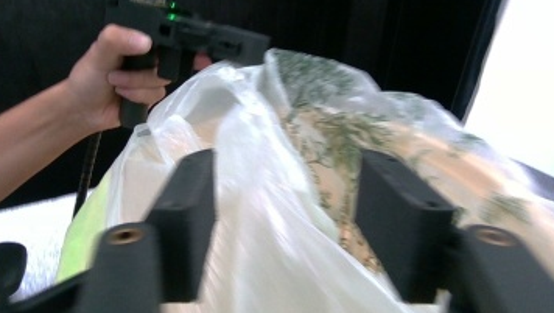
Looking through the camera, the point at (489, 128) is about 185 cm away.
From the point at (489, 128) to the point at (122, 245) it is 213 cm.
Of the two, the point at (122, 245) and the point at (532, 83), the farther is the point at (532, 83).
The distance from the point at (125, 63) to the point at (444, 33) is 149 cm.
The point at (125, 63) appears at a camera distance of 29 cm.
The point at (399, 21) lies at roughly 155 cm from the camera.
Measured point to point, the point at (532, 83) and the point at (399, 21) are 69 cm apart.
